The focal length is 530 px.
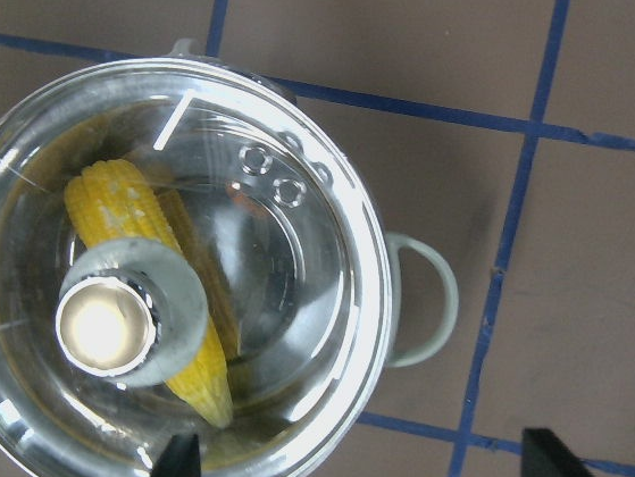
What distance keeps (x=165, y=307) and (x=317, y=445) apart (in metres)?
0.113

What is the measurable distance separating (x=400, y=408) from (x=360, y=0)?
304 mm

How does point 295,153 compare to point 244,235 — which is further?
point 244,235

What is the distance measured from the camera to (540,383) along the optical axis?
1.292 ft

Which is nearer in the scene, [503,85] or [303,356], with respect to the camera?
[303,356]

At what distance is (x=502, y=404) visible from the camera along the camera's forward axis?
39.7cm

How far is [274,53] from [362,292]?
20.9 centimetres

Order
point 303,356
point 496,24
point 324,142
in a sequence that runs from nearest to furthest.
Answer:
point 324,142 → point 303,356 → point 496,24

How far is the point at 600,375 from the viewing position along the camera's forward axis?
1.280 feet

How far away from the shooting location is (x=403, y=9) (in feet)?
1.255

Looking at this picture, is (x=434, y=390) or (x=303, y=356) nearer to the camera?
(x=303, y=356)

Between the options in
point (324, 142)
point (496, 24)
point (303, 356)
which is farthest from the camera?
point (496, 24)

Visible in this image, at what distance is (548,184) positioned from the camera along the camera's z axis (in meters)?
0.383

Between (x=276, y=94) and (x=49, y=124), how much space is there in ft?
0.407

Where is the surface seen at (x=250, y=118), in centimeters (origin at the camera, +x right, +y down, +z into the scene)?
(-3.5, -6.3, 27.9)

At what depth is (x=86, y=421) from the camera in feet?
1.005

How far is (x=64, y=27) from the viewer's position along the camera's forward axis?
15.85 inches

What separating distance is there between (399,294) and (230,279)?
137 millimetres

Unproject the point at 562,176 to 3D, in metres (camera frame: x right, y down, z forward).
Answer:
(0.177, -0.045, 0.382)

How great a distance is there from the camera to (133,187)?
325 millimetres

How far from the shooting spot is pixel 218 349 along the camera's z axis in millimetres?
334

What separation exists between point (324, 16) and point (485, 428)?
330 mm

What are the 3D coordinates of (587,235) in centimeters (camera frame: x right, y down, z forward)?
(19.6, -0.2, 38.4)
